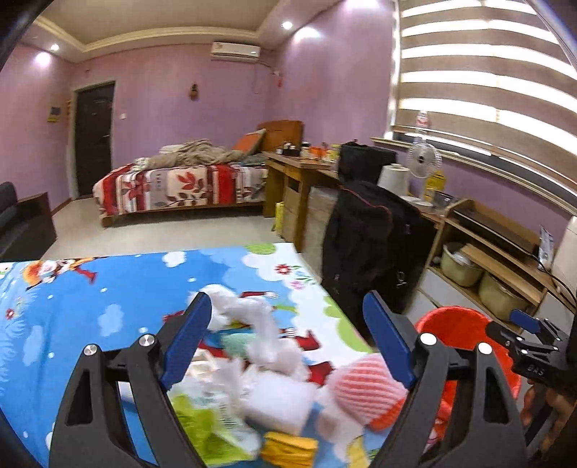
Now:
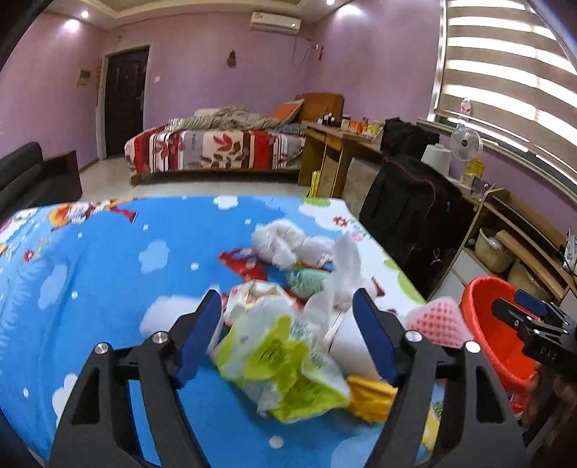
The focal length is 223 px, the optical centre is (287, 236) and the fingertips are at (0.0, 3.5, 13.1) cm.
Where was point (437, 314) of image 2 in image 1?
[357, 375]
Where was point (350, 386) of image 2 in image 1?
[266, 442]
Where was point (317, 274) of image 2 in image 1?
[244, 336]
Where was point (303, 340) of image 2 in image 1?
[209, 408]
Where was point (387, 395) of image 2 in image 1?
[305, 450]
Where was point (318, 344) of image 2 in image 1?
[230, 408]
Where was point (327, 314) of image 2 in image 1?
[237, 384]
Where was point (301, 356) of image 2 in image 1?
[210, 419]
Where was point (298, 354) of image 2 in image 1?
[205, 418]
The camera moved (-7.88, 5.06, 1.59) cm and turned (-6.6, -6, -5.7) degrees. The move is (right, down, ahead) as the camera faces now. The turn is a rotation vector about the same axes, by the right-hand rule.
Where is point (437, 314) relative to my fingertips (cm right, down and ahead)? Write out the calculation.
Same point in image 1: (357, 375)
Lens distortion: too large to triangulate
Estimated depth ≈ 19.2 cm
Right of the camera ≈ 16.5 cm
Down from the camera ≈ 8.5 cm
From the fingertips = (right, down, depth) − fingertips = (16.5, 8.5, 19.2) − (0.0, 3.5, 13.1) = (16.5, 5.0, 6.1) cm
If I closed now, would that point be between the fingertips? no
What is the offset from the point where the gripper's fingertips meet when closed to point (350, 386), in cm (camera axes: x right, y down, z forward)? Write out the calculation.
Same point in image 1: (266, 442)
Lens distortion: too large to triangulate
Estimated depth ≈ 16.5 cm
Right of the camera ≈ 5.8 cm
Down from the camera ≈ 13.8 cm
From the fingertips = (right, down, depth) − fingertips = (5.8, 13.8, 16.5) − (0.0, 3.5, 13.1) = (5.8, 10.3, 3.4) cm
If I closed now, would that point be between the fingertips? no
